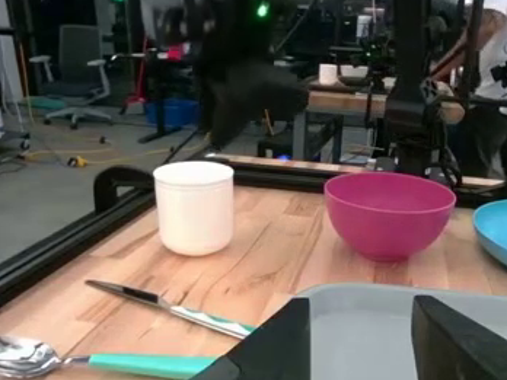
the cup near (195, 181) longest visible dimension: 4.4 inches
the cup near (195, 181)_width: 3.1 inches
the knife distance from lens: 15.4 inches
